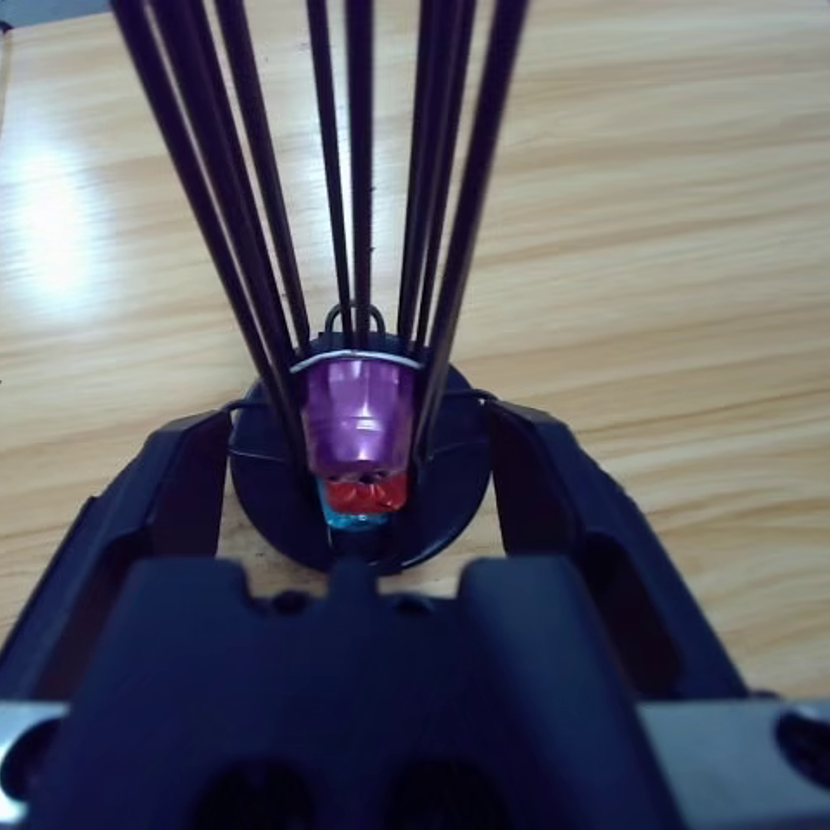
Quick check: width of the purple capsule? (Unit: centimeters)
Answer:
2.6
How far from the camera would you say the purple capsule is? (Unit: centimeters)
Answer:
11.4
